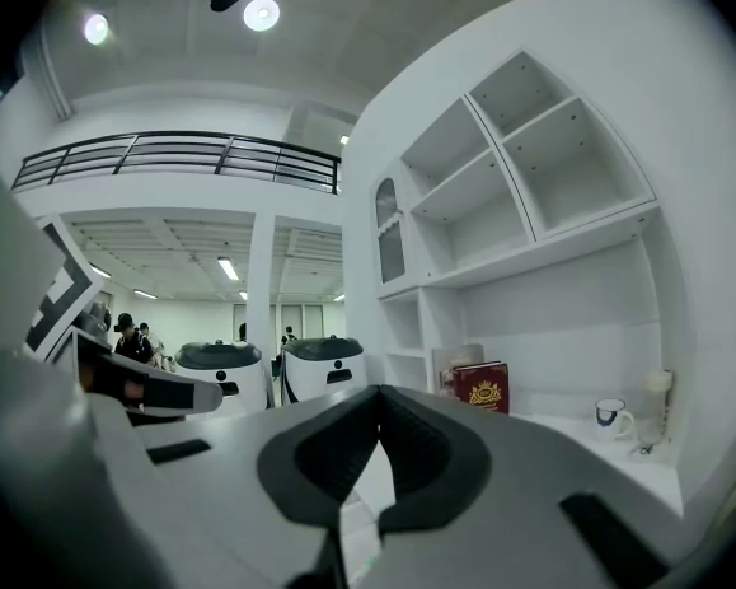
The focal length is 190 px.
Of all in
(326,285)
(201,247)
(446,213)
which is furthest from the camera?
(326,285)

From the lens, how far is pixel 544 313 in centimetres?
49.1

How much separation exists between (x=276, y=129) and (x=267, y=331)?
3.35 m

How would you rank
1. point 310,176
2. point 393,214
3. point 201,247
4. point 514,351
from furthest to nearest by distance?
point 201,247 > point 310,176 > point 393,214 > point 514,351

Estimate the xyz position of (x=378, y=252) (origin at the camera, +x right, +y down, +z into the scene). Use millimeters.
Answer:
(50, -211, 949)

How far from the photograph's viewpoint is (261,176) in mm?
2199

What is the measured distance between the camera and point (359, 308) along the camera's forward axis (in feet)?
6.00

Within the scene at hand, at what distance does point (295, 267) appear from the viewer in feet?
13.10

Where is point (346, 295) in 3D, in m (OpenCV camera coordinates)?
(-0.243, 0.015, 2.153)

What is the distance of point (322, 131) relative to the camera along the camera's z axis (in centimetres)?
318.6

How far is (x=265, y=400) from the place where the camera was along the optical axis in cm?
102.8

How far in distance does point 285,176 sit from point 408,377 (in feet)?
9.28

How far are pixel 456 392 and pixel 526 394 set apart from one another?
30.7 centimetres

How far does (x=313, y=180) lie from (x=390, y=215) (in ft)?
7.44

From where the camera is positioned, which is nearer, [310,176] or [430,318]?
[430,318]

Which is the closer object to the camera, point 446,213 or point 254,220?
point 446,213

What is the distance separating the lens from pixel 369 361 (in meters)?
1.60

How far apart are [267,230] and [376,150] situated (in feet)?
4.57

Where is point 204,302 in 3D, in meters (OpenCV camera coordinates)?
(-4.823, 0.242, 4.748)

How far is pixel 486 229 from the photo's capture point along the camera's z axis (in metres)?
0.67

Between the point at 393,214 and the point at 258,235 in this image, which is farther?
the point at 258,235

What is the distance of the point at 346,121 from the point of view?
9.870ft

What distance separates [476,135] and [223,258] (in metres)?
3.76
